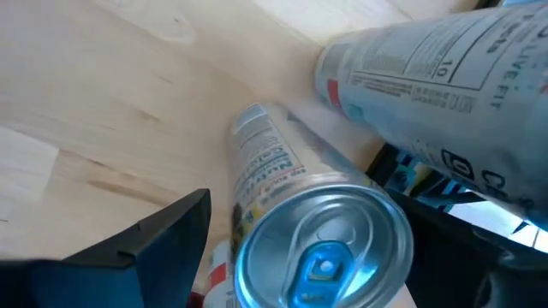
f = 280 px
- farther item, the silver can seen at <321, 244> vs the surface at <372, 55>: The surface at <372, 55>
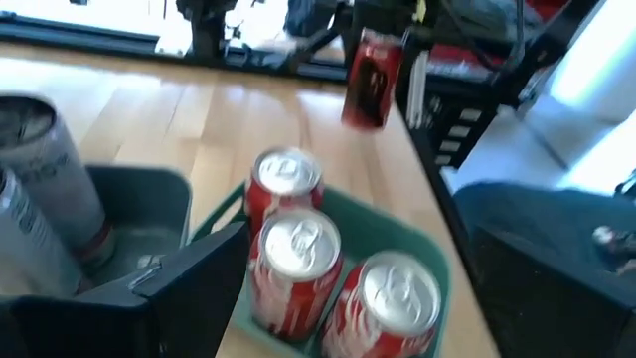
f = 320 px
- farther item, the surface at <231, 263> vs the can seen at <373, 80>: The can seen at <373, 80>
